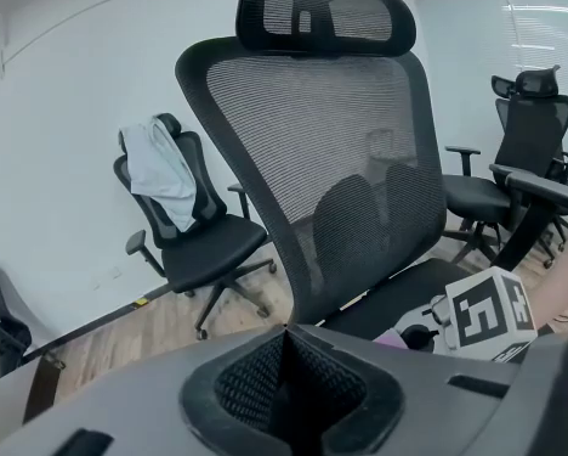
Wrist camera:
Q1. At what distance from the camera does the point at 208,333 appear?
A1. 0.909m.

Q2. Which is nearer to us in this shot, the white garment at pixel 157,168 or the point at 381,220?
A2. The point at 381,220.

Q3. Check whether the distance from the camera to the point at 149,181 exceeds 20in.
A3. Yes.

